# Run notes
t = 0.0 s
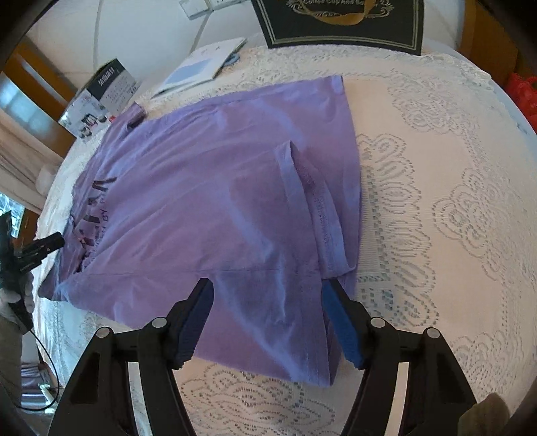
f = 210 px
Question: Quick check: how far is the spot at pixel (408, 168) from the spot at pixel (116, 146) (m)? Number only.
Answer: 0.443

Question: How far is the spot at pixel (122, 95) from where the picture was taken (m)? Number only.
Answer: 0.370

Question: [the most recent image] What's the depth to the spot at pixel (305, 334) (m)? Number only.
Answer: 0.124

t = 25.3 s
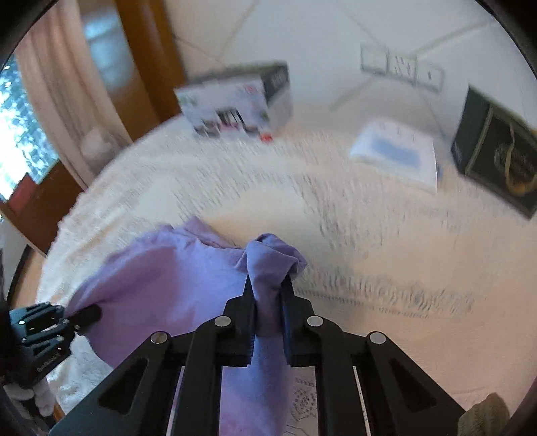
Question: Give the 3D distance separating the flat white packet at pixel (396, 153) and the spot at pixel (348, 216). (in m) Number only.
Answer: 0.182

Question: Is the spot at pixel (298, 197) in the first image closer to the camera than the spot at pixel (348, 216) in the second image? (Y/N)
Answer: Y

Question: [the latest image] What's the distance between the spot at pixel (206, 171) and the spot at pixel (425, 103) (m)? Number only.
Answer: 0.629

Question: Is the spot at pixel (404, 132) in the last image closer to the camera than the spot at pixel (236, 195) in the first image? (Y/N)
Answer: N

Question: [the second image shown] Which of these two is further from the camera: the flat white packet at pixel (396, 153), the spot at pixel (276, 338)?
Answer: flat white packet at pixel (396, 153)

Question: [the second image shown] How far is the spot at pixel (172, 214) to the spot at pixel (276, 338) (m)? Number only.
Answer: 0.271

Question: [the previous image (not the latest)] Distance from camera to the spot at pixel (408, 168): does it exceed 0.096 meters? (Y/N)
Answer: Y

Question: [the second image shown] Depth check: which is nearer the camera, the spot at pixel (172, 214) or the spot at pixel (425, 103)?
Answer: spot at pixel (172, 214)

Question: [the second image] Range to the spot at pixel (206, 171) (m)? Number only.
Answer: 0.359

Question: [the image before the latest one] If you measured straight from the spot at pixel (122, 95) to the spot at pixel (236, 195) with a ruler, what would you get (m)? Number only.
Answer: 0.517

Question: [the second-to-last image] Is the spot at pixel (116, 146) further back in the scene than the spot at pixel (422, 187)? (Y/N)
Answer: Y

